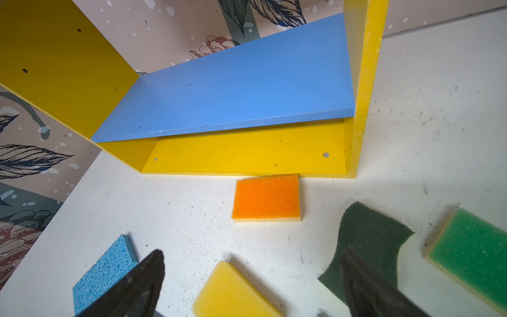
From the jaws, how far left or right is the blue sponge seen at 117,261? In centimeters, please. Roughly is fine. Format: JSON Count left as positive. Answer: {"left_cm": 26}
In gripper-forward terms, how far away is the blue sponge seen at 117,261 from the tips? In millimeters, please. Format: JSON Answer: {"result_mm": 159}
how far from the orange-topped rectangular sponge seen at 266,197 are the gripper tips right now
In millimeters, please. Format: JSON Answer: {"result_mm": 207}
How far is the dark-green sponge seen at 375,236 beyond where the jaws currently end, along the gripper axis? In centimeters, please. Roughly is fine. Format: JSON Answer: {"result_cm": 9}
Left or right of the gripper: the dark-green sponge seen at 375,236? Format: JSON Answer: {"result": "right"}
